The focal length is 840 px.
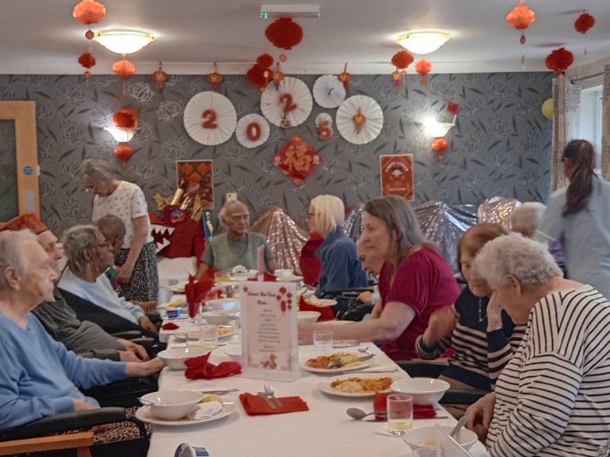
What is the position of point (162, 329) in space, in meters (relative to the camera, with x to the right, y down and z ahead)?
(-0.66, 0.47, 3.96)

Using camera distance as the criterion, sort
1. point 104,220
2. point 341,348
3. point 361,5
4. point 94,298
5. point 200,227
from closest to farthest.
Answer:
1. point 341,348
2. point 94,298
3. point 104,220
4. point 361,5
5. point 200,227

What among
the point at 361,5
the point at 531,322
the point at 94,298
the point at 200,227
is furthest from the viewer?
the point at 200,227

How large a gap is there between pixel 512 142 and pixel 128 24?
4.76 metres

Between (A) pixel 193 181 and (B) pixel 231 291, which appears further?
(A) pixel 193 181

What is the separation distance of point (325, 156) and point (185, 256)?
6.48ft

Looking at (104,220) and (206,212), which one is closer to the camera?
(104,220)

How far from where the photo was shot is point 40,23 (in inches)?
270

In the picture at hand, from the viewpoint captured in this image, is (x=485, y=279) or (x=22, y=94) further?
(x=22, y=94)

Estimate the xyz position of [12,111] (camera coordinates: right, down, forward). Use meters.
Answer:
(-3.01, -1.21, 8.88)

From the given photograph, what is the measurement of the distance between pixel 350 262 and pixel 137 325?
1481 millimetres

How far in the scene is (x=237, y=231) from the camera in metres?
6.19

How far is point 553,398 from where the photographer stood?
215 centimetres

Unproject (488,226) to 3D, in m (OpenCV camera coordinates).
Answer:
(0.76, -0.01, 3.45)

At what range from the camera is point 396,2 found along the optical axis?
6195mm

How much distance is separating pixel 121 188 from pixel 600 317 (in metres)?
5.00

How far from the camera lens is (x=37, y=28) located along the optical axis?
23.3 feet

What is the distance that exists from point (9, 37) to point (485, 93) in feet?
16.9

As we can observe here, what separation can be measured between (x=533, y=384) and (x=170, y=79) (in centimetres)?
771

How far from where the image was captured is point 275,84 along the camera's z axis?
9297mm

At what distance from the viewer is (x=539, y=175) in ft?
31.9

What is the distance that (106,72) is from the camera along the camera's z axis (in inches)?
362

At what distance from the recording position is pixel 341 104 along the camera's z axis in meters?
9.54
